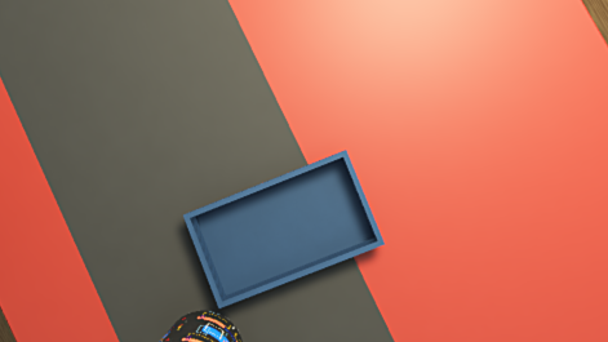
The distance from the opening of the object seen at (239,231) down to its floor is 2.2 cm.
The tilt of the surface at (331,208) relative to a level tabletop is 0°.
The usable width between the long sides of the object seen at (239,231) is 7.9 cm.
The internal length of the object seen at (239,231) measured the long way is 14.7 cm.
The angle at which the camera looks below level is 88°.
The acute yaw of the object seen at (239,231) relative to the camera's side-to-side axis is 22°.
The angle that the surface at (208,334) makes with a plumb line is 0°.
